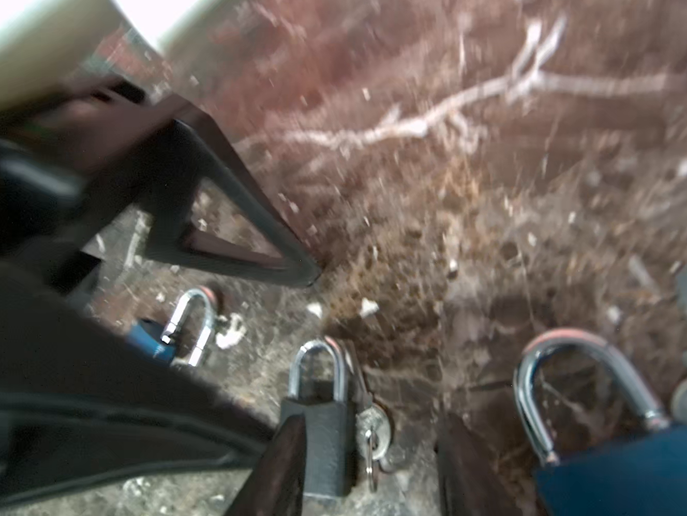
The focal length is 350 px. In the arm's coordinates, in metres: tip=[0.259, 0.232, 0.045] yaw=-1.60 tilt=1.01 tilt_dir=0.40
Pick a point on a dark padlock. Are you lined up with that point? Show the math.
Dark padlock: at (649, 482)
Where the gripper would land if lowered straight down: (416, 425)
Offset right in the picture ≈ 0.062 m
Offset up in the picture ≈ -0.008 m
Picture right, in the arm's axes = (cos(yaw), sin(yaw)) = (cos(-1.60), sin(-1.60)) = (-0.029, -1.000)
Picture up, in the arm's axes = (-sin(yaw), cos(yaw)) = (1.000, -0.029)
Move = offset right * picture right + offset up * picture up = 0.062 * (-0.029, -1.000) + (-0.008) * (1.000, -0.029) = (-0.010, -0.062) m
New position = tip + move = (0.259, 0.232) + (-0.010, -0.062) = (0.249, 0.170) m
Length of the move = sqrt((-0.010)^2 + (-0.062)^2) = 0.063 m
Lined up (within 0.02 m)? 0.063 >= 0.02, so no
